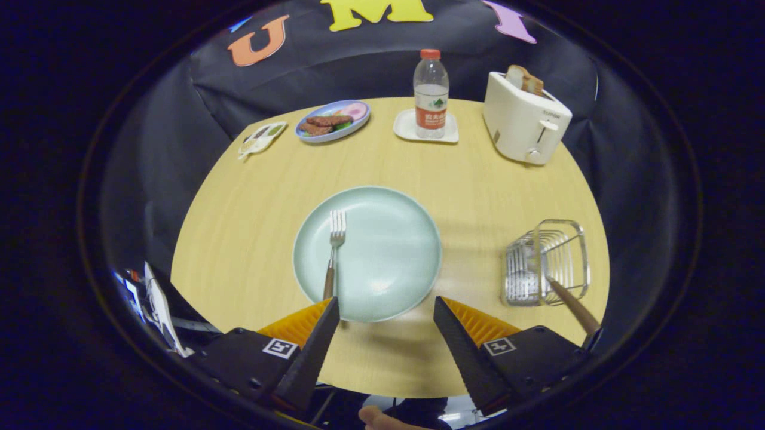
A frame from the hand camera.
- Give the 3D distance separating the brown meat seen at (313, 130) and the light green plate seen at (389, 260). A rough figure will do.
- 40 cm
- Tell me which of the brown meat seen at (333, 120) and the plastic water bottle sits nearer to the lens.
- the plastic water bottle
